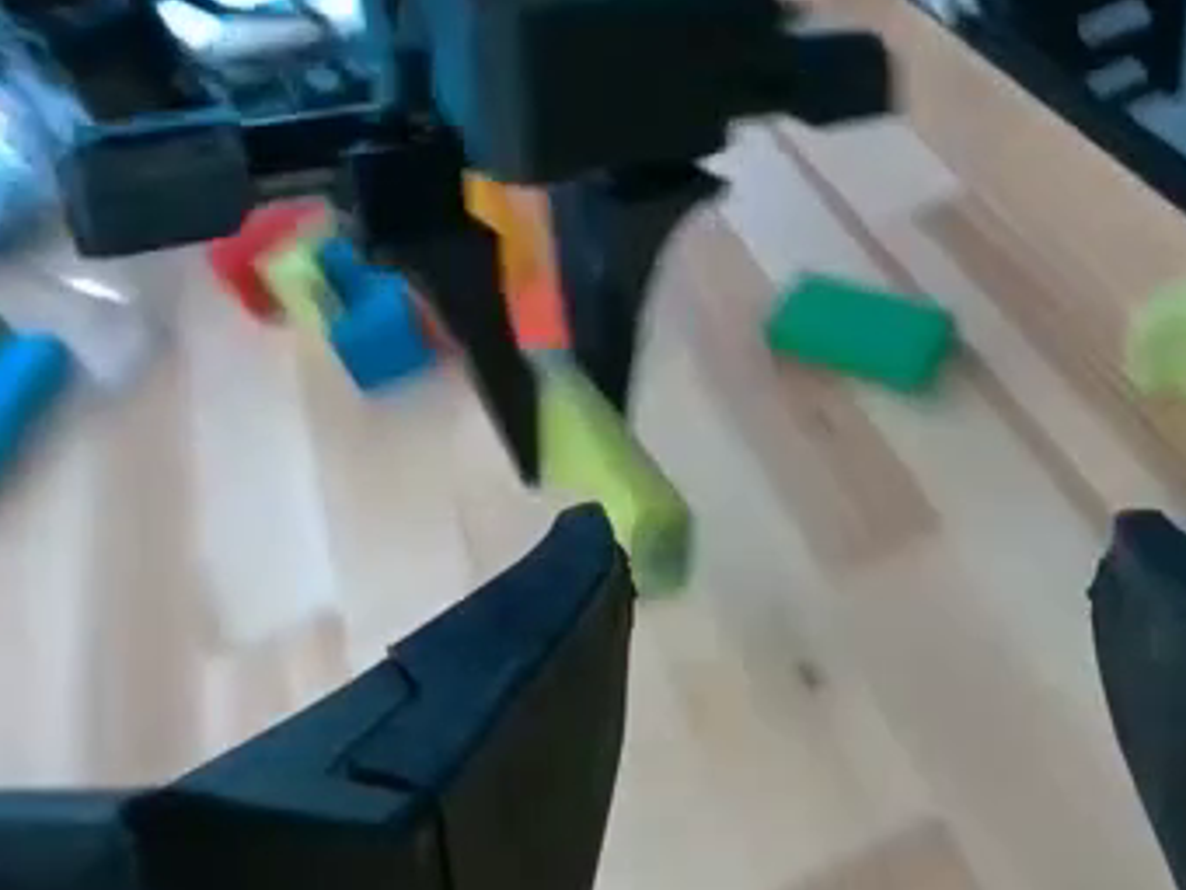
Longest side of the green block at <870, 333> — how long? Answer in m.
0.059 meters.
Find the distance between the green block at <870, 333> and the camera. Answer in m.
0.372 meters.
